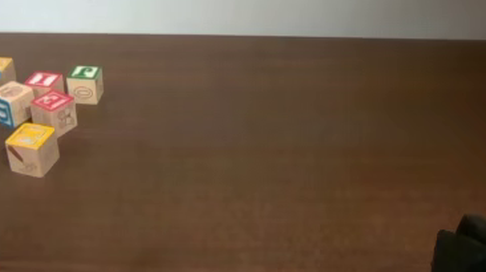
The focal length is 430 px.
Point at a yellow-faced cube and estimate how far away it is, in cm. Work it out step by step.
Position in the image: (31, 143)
Opposite edges: (27, 123), (38, 177)
Size in the image = √((38 - 27)² + (177 - 123)²) = 55 px
Actual size ≈ 4.6 cm
Distance from the camera = focal length × actual size / size in the image = 430 × 4.6 / 55 = 36.0 cm
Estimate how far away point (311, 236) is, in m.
0.315
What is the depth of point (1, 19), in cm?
61.2
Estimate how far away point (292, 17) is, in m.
0.637
